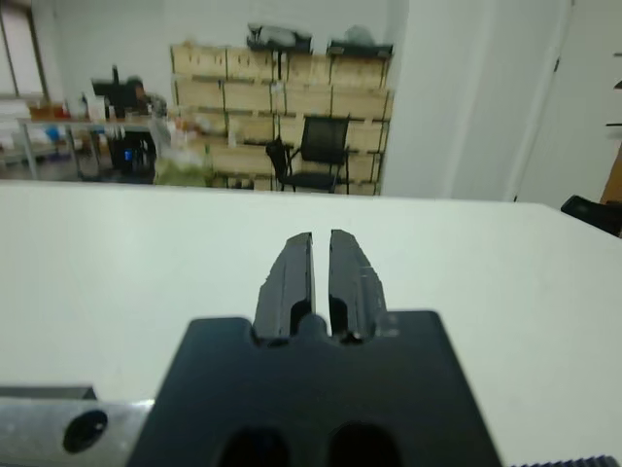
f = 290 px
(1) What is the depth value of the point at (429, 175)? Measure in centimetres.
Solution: 260.2 cm.
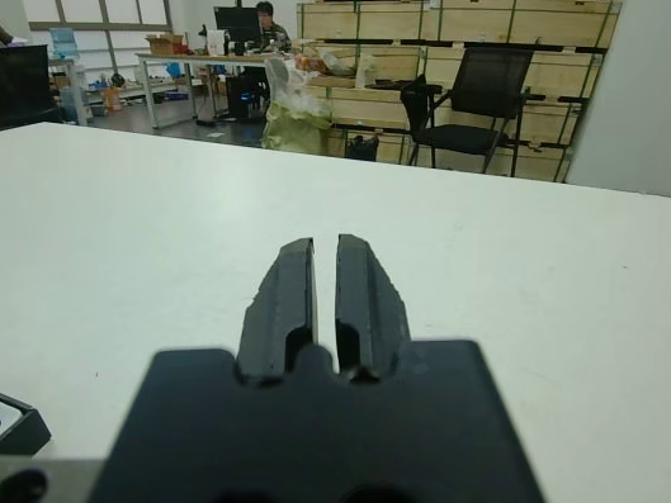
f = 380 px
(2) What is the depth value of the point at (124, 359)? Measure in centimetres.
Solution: 22.3 cm.
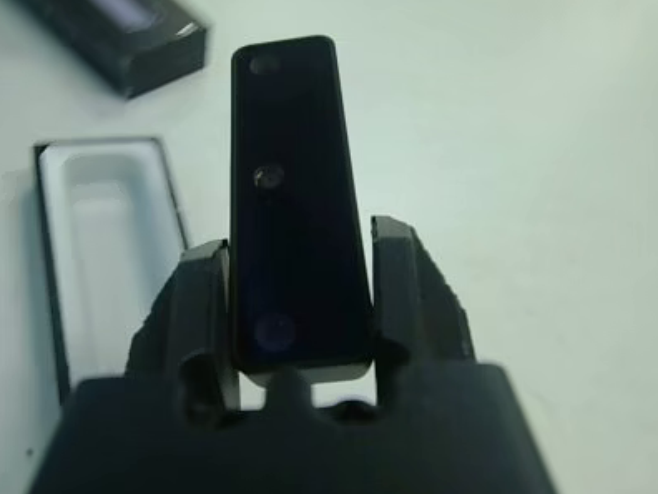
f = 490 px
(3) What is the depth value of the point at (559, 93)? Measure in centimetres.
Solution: 35.1 cm.
